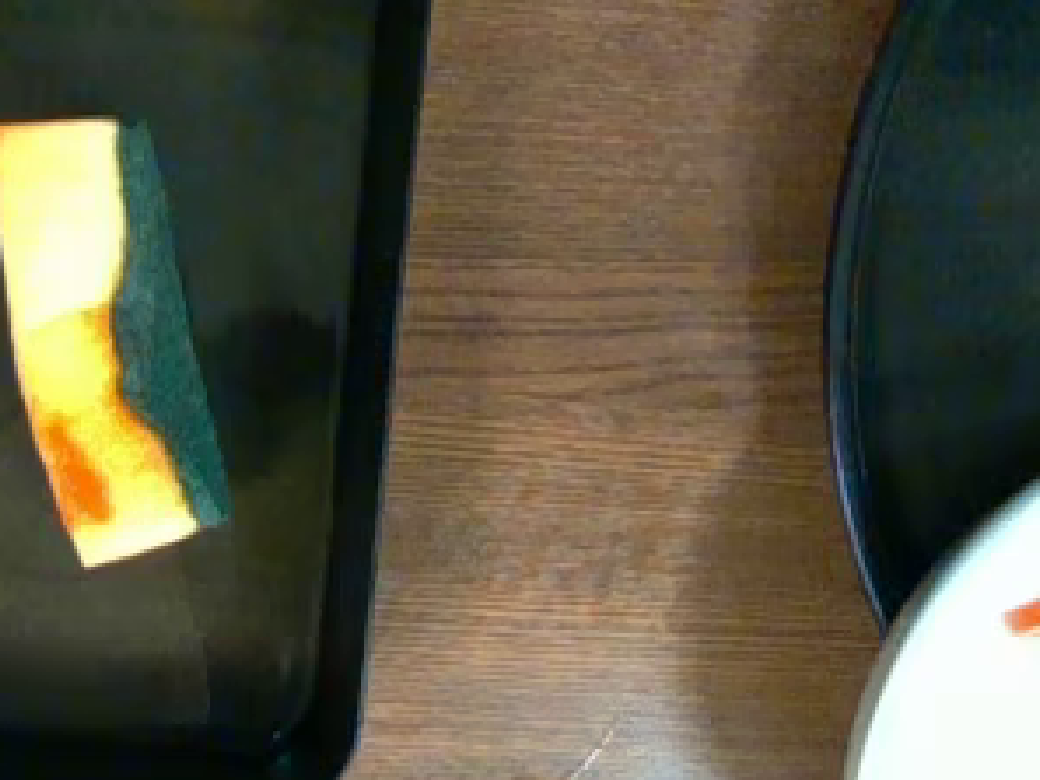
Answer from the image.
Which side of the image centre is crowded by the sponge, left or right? Left.
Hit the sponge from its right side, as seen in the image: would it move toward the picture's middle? No.
